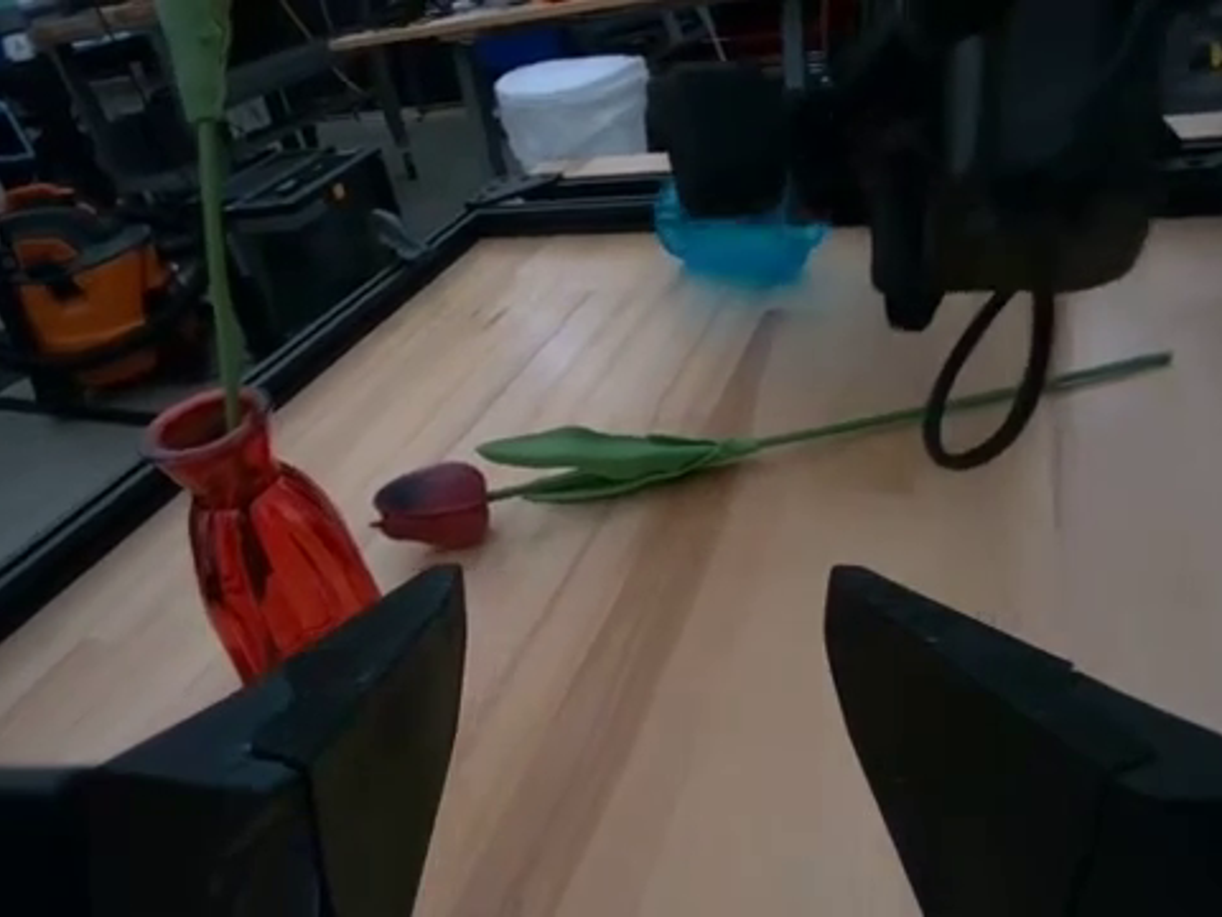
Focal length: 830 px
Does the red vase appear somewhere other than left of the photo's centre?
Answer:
no
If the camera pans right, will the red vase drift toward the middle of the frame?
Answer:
no
